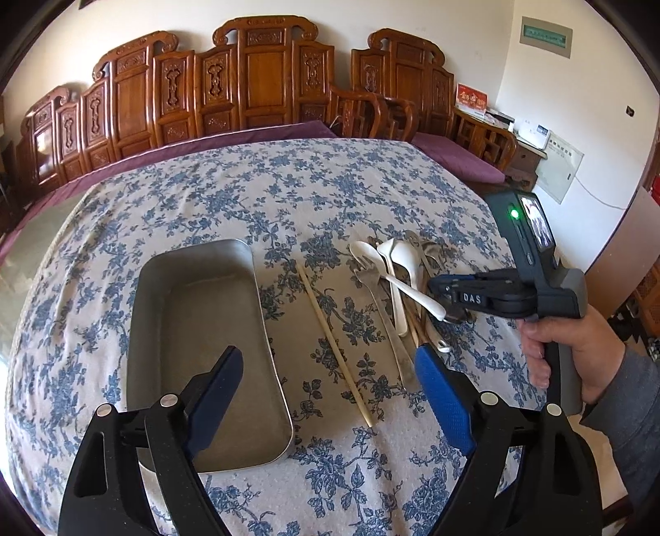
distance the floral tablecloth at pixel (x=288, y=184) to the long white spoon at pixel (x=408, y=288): 11.9 in
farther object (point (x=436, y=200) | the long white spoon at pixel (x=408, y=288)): Point (x=436, y=200)
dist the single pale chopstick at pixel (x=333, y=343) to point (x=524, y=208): 8.1 in
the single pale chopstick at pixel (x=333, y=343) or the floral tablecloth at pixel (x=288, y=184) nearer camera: The single pale chopstick
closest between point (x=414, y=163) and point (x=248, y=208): Point (x=248, y=208)
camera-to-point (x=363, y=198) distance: 16.5 in
